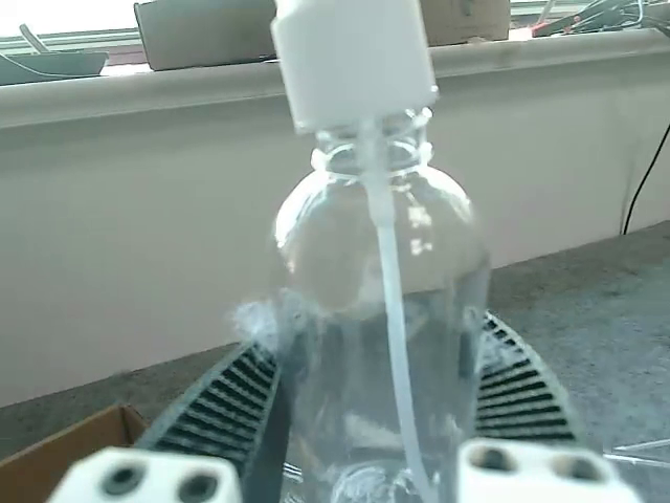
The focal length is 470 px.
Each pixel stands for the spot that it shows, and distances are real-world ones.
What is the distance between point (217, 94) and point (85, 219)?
16.0cm

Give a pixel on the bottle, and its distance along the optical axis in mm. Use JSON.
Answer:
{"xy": [381, 304], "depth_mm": 86}

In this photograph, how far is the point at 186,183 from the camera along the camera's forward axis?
1.445ft

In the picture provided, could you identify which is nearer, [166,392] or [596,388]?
[596,388]

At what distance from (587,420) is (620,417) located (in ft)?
0.071

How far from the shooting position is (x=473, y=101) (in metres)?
0.524

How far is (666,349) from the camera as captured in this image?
0.387 metres

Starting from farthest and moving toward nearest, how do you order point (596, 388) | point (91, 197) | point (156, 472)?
point (91, 197)
point (596, 388)
point (156, 472)

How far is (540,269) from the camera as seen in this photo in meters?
0.570

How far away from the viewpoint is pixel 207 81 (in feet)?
1.291

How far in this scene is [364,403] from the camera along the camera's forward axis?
0.094 meters

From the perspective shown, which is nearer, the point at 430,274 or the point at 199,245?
the point at 430,274

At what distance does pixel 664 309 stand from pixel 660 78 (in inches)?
13.35

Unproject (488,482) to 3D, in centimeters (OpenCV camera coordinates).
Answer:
(2.2, 3.3, 6.7)

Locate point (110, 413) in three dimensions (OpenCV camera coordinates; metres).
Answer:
(-0.154, 0.111, 0.326)

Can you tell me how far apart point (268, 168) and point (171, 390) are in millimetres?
223

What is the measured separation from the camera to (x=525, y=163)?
1.862 ft

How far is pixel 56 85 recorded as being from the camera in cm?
35.9
